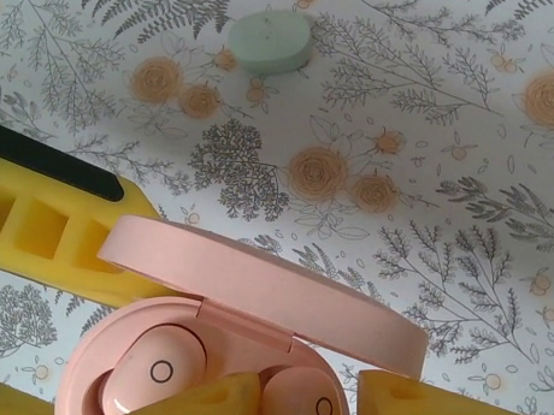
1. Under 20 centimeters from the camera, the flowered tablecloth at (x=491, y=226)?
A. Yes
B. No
B.
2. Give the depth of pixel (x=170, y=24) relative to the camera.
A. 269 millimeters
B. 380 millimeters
B.
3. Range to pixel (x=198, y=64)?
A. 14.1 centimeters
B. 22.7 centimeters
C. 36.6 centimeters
C.
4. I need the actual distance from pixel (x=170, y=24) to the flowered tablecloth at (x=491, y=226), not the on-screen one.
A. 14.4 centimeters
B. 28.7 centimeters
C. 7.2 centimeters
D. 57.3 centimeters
B.
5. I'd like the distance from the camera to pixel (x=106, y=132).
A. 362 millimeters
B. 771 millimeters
A.
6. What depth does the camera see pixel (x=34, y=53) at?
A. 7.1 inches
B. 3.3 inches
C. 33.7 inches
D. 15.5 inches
D.
